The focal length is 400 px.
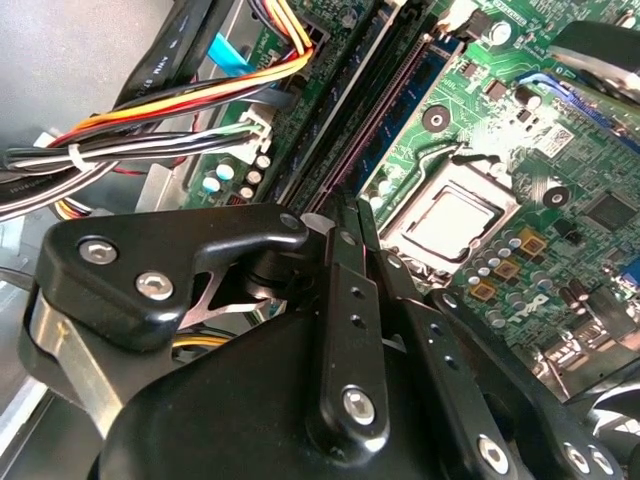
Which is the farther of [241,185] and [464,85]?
[241,185]

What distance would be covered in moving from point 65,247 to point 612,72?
0.443 feet

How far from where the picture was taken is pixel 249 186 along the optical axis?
0.180 metres

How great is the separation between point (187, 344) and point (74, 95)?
135 mm

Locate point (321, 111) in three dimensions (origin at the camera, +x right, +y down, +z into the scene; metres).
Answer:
(0.001, -0.049, 0.153)

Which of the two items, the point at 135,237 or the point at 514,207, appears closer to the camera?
the point at 135,237

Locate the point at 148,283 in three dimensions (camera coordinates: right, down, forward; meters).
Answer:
(-0.031, 0.009, 0.073)

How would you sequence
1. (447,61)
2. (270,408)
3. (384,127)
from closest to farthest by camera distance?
(270,408) < (447,61) < (384,127)

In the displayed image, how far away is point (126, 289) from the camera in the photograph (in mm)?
70

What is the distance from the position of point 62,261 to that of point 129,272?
11 mm

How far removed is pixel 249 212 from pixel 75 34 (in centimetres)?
13.1

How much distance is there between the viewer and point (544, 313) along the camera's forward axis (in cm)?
23.6

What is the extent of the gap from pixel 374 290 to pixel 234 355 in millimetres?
41

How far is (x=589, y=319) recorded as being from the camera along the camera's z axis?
23.3 centimetres

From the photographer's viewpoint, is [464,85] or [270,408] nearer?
[270,408]

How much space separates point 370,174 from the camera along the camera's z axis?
161mm

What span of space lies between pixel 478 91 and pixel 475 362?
112 mm

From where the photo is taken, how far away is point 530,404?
3.55 inches

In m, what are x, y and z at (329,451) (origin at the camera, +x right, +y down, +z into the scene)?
(0.002, 0.034, 0.062)

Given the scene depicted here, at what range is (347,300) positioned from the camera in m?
0.090

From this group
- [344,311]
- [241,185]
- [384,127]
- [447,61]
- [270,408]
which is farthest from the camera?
[241,185]

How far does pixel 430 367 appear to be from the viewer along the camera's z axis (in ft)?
0.267

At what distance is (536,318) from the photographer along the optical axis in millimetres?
239
